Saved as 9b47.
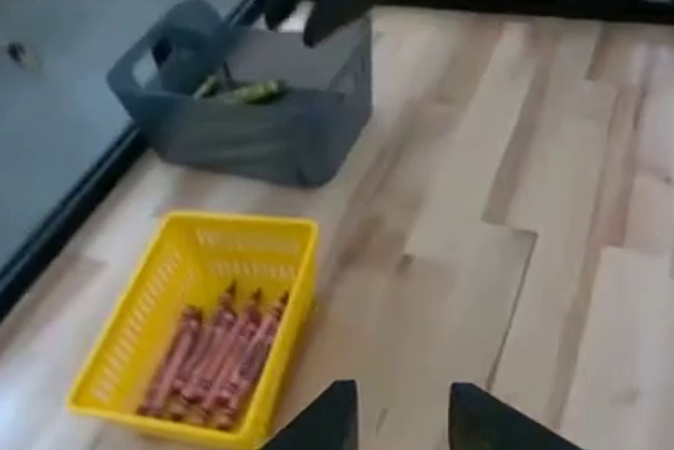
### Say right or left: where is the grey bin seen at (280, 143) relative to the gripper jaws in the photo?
left

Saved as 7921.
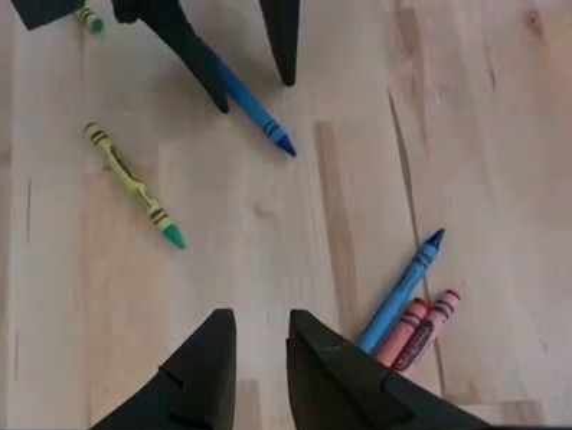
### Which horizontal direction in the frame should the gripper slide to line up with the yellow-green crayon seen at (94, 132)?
left

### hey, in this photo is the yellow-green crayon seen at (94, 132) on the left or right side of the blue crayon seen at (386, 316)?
left

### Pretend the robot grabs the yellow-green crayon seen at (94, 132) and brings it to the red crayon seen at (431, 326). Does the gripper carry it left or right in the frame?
right

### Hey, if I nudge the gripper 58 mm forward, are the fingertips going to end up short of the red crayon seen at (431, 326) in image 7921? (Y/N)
Y

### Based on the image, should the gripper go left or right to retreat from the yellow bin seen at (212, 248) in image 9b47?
right

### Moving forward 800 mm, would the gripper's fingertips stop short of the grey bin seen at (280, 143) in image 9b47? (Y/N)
N

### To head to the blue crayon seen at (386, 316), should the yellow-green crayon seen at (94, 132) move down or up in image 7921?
down

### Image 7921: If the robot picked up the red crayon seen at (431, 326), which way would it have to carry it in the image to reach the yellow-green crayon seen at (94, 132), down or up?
up

